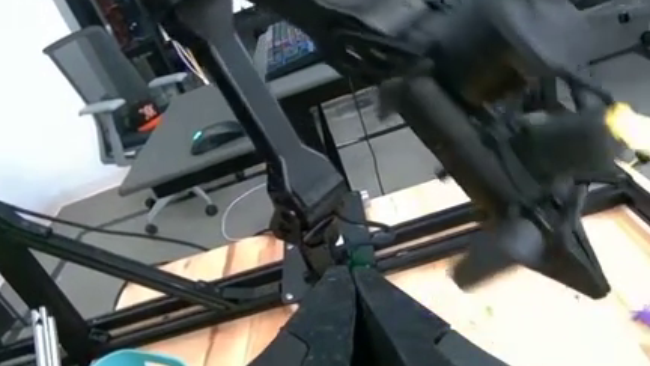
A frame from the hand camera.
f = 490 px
Prompt: Can you tell if the spot at pixel (148, 270) is more than 100 cm away from the camera? Reply YES or NO.
Response: NO

Prompt: When you look at this photo, can you tell me which of the two, the spot at pixel (375, 213) or the spot at pixel (370, 289), is positioned farther away from the camera that took it?
Response: the spot at pixel (375, 213)

Prompt: In this picture, how far from the camera is the spot at pixel (229, 228)? (in cm)
Response: around 260.1 cm

